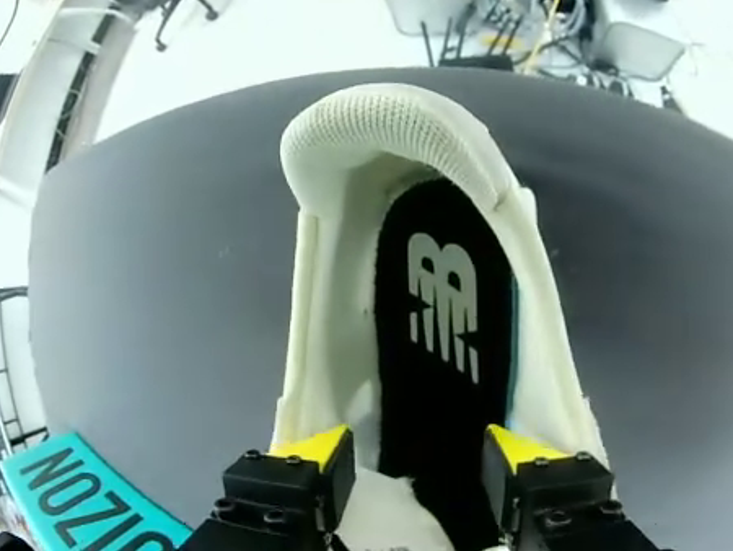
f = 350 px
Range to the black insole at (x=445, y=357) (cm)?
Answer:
Approx. 13.2 cm.
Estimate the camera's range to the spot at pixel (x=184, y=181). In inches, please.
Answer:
Approx. 9.1 in.
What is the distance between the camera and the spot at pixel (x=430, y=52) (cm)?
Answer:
Approx. 78.2 cm.
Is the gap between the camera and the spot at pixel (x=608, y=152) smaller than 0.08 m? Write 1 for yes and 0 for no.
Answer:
0
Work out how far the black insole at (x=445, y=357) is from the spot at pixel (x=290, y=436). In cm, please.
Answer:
Approx. 6.8 cm.
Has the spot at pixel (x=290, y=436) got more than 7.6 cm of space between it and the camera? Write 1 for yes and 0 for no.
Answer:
1
